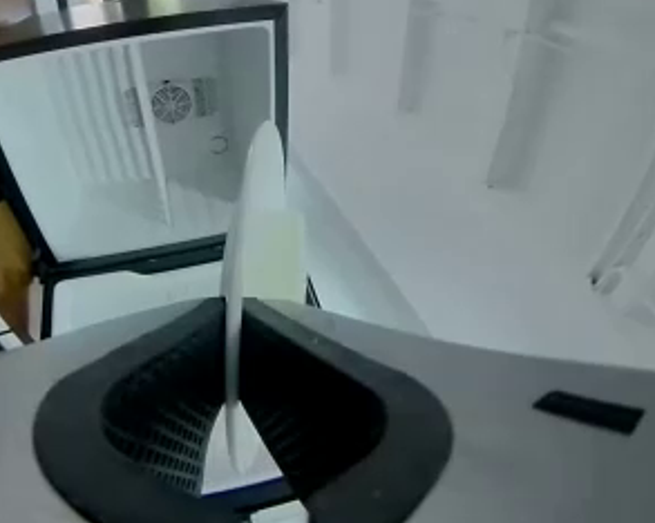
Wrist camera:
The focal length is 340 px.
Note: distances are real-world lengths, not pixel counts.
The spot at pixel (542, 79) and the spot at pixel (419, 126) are 1.69 meters apart.
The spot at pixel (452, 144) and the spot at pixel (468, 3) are 1.51 meters apart.
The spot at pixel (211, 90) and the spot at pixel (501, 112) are 3.21 meters apart.
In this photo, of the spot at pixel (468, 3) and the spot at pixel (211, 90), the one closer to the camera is the spot at pixel (211, 90).
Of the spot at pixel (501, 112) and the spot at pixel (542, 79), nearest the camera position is the spot at pixel (542, 79).
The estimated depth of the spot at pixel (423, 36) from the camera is 3.32 meters.
